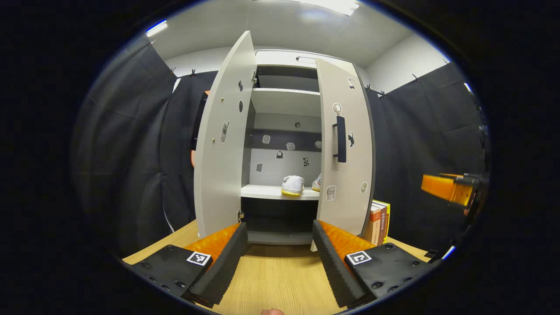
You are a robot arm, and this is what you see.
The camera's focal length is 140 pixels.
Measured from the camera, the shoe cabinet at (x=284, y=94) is 51.8 cm away.
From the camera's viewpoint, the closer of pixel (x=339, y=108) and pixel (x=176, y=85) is pixel (x=339, y=108).
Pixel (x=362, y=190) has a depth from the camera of 40.8 cm.
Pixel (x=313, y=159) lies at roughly 74.9 cm from the camera.
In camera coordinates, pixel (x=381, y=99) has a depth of 91.0 cm.
